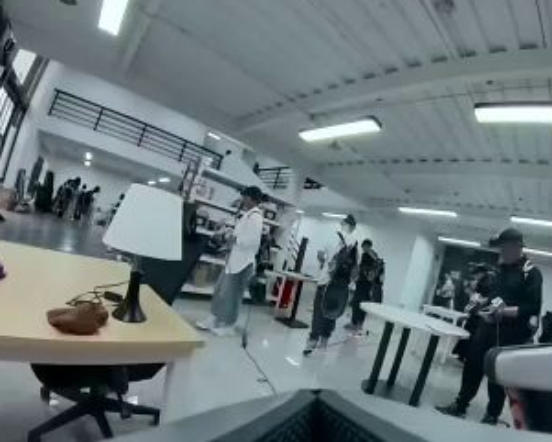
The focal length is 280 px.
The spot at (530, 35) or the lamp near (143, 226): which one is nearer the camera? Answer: the lamp near (143, 226)
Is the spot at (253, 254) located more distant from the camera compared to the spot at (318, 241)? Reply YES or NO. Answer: NO
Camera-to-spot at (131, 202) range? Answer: 0.70 metres
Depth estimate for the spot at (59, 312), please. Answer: 0.55 metres
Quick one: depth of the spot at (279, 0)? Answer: 1.98 metres
